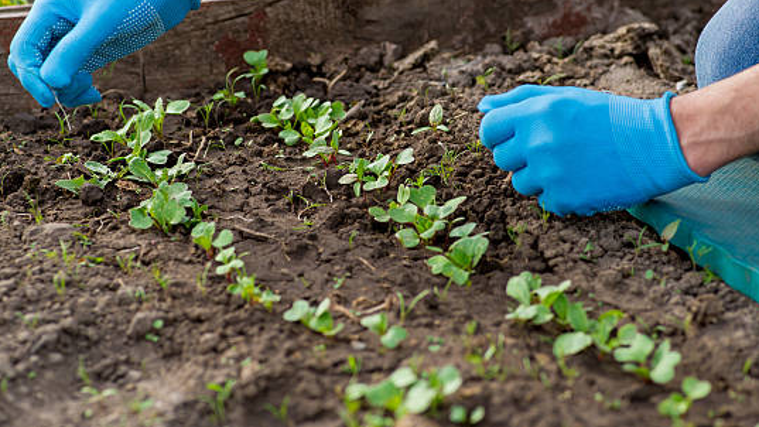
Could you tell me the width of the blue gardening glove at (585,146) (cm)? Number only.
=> 8.8
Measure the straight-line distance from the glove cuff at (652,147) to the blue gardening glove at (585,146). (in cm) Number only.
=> 4.8
